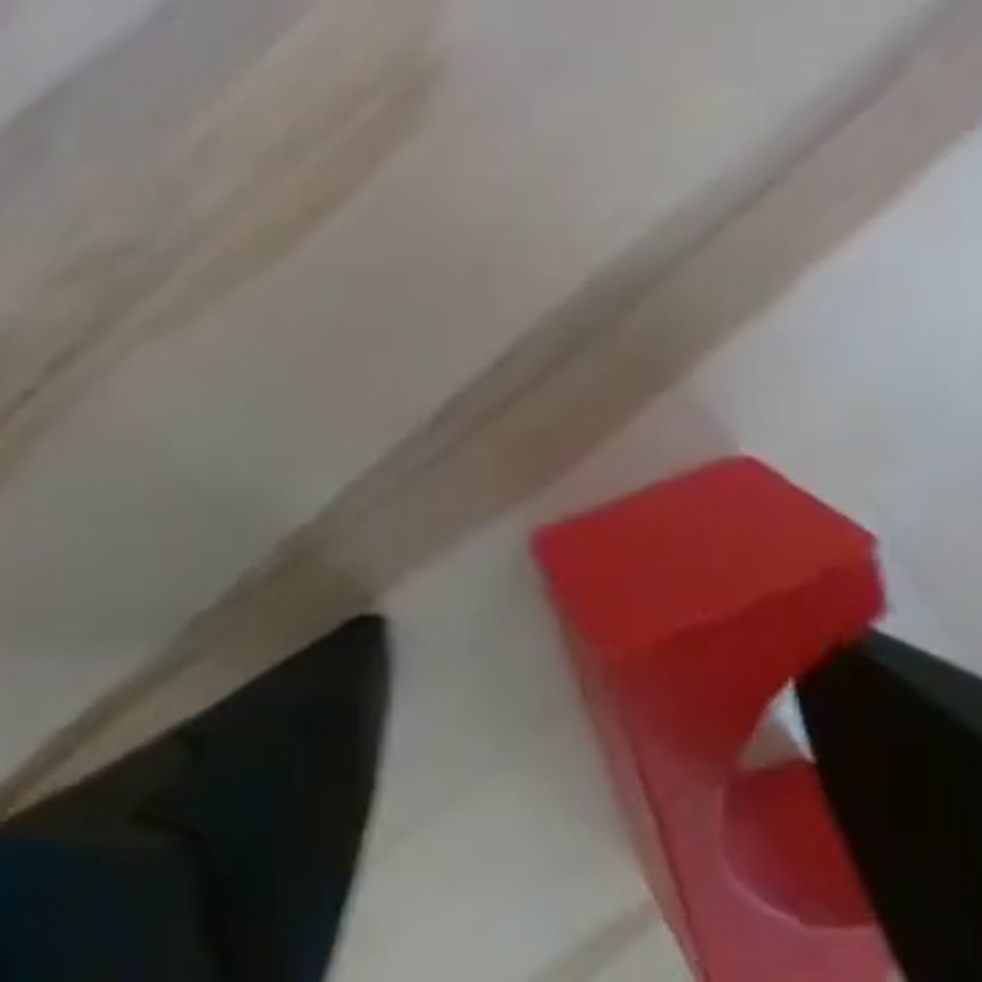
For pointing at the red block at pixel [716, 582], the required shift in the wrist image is up.
